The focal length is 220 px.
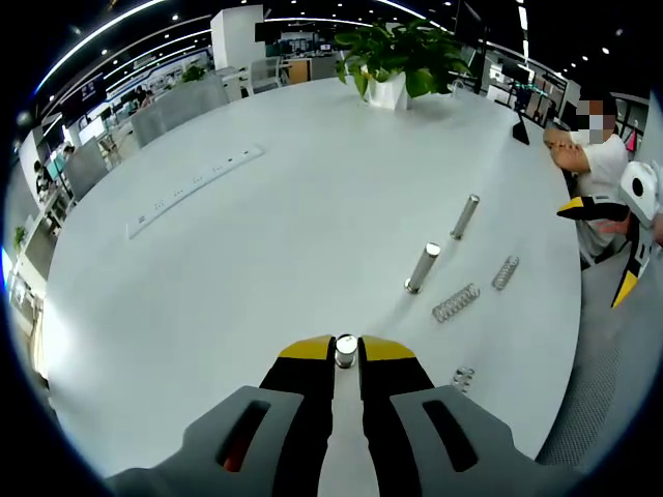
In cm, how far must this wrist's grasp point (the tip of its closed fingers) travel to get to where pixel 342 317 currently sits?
5.9

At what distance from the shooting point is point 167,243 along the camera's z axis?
0.226 metres

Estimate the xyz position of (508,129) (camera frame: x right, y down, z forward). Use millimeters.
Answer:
(651, -436, 578)

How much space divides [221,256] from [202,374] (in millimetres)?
127

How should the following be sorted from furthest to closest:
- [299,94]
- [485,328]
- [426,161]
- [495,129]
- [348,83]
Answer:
1. [348,83]
2. [299,94]
3. [495,129]
4. [426,161]
5. [485,328]

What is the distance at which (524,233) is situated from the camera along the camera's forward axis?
9.16 inches

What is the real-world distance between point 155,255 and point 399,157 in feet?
1.314

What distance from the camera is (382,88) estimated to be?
498 millimetres

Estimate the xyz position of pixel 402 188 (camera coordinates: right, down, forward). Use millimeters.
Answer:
(85, -73, 285)

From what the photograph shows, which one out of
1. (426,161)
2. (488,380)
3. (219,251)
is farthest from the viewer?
(426,161)

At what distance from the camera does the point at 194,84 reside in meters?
0.595

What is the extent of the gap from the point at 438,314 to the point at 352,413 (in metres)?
0.107

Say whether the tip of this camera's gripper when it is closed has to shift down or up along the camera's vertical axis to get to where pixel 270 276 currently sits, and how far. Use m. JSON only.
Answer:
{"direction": "up", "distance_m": 0.026}

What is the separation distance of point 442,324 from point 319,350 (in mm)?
127

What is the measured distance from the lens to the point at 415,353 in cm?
15.2

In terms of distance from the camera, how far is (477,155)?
0.373 m

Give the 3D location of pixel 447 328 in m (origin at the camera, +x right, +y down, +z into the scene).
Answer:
(0.092, 0.075, 0.163)

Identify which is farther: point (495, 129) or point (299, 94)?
point (299, 94)

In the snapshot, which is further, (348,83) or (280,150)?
(348,83)

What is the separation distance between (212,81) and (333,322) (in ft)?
3.522

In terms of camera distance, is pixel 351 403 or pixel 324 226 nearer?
pixel 351 403

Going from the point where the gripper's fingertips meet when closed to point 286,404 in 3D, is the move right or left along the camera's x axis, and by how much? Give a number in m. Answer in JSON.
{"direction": "left", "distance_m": 0.020}

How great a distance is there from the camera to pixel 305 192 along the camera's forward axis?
280 millimetres

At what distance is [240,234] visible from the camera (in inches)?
9.23

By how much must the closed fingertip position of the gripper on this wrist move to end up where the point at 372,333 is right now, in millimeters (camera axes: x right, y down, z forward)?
(22, 15, 49)

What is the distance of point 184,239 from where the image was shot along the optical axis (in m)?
0.230

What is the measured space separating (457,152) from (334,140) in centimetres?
24.9
